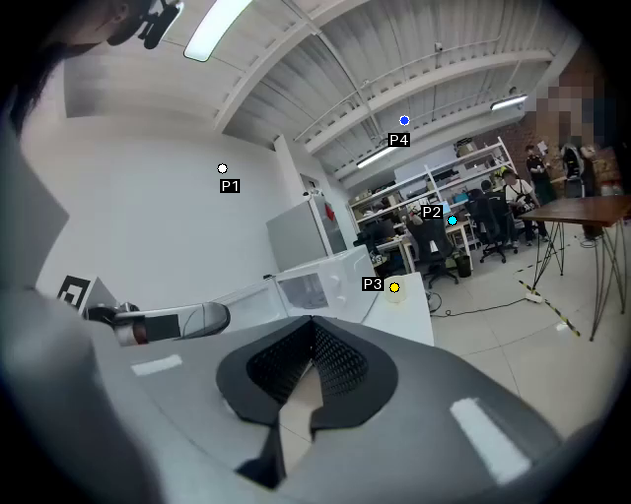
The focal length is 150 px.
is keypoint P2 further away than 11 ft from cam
No
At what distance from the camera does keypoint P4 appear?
Somewhere near 6.1 ft.
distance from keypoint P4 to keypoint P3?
9.8 ft or so.
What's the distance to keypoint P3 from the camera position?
The camera is 1.6 ft from keypoint P3.
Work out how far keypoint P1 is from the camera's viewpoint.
Around 3.7 ft.
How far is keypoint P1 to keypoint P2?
About 9.5 ft.
